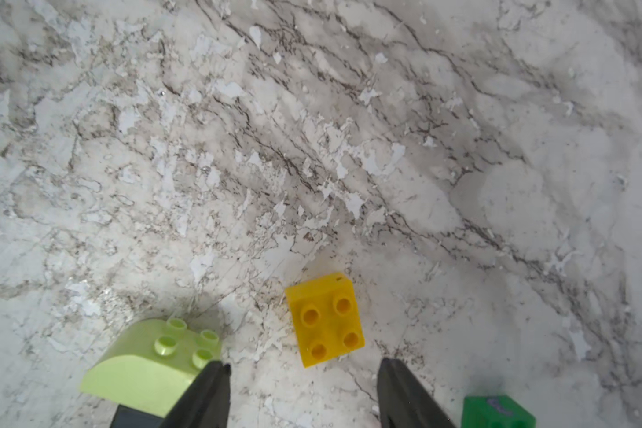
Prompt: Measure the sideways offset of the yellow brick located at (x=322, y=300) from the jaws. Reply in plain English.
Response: Compared with the fingertips, the yellow brick located at (x=322, y=300) sits off to the side by 1.1 cm to the right.

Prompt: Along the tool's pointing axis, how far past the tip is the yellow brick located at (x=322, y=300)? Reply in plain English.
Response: In the pointing direction, the distance still to close between the jaws and the yellow brick located at (x=322, y=300) is 4.5 cm.

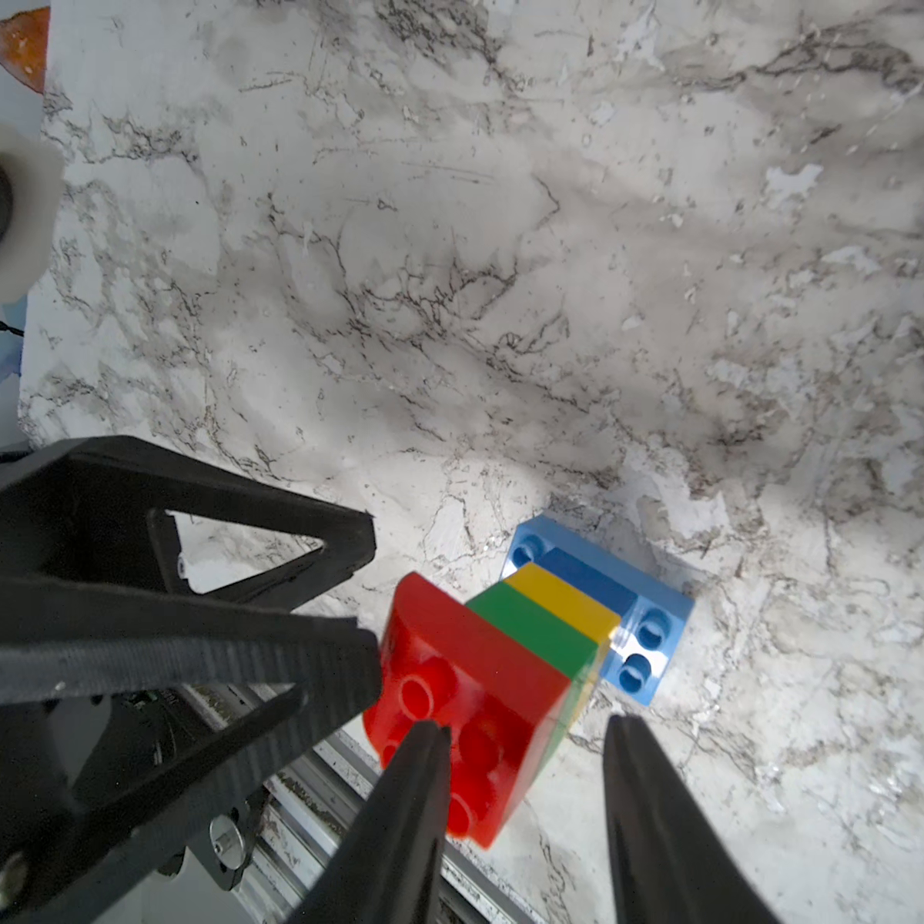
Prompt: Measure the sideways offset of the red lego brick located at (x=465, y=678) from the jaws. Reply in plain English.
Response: Compared with the fingertips, the red lego brick located at (x=465, y=678) sits off to the side by 1.0 cm to the left.

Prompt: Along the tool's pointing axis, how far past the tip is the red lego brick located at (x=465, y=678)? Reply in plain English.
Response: In the pointing direction, the distance still to close between the jaws and the red lego brick located at (x=465, y=678) is 1.4 cm.

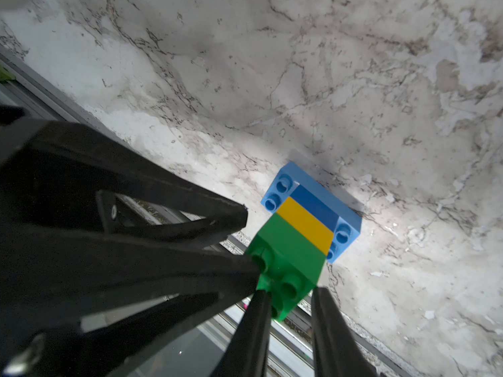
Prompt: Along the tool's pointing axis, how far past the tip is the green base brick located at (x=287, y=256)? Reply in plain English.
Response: In the pointing direction, the distance still to close between the jaws and the green base brick located at (x=287, y=256) is 0.7 cm.

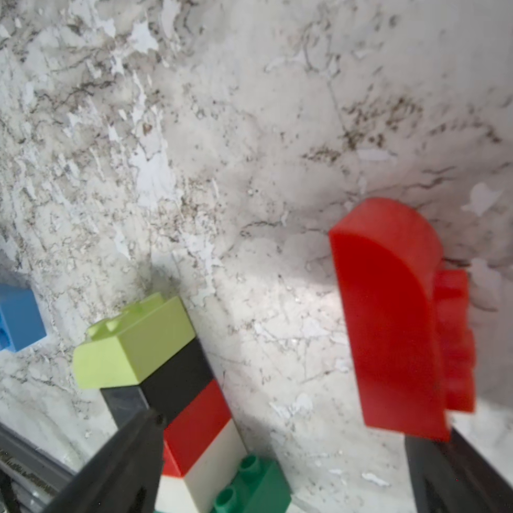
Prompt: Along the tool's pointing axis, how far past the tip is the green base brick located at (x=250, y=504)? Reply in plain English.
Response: In the pointing direction, the distance still to close between the jaws and the green base brick located at (x=250, y=504) is 1.5 cm.

